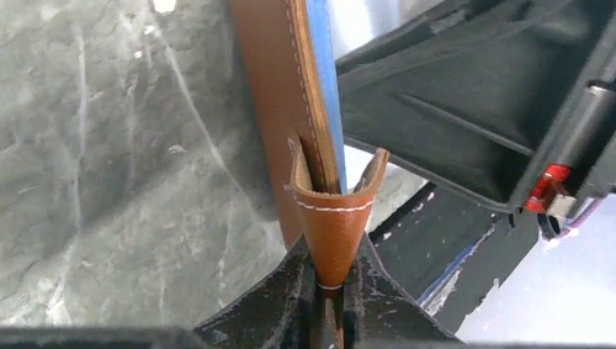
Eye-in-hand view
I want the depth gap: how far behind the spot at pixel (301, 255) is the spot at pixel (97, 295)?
0.055 metres.
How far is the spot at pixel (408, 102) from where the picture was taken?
0.172 metres.
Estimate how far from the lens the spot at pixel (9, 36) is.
0.142 metres.
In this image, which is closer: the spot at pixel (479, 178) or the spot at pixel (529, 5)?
The spot at pixel (529, 5).
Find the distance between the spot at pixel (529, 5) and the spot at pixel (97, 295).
0.158 metres.
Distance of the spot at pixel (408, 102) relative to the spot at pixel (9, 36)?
0.113 metres.
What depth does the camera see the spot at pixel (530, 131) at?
0.162 metres.
